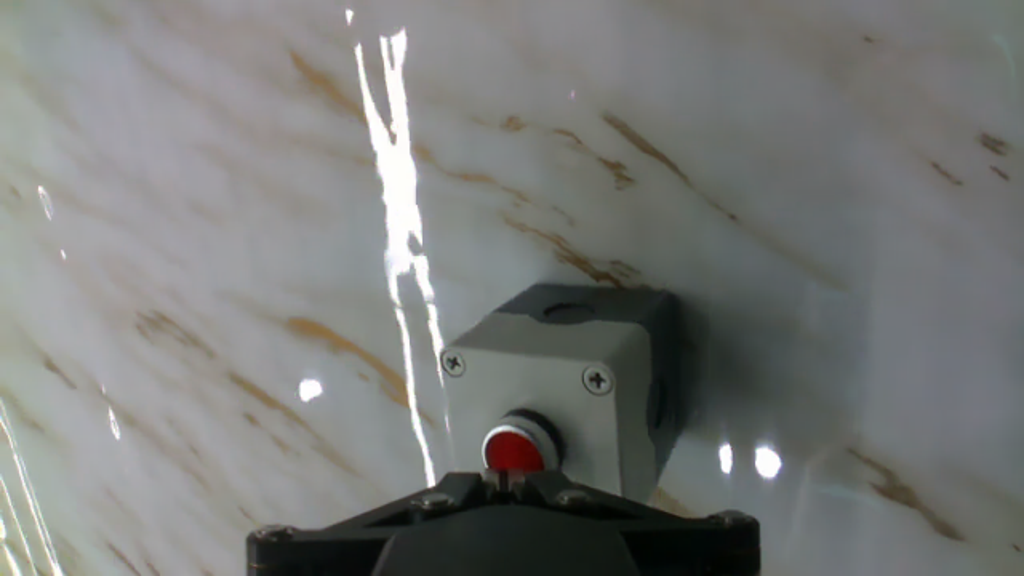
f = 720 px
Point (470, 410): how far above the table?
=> 0.073 m
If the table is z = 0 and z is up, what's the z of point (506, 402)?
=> 0.073 m
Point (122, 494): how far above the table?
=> 0.000 m
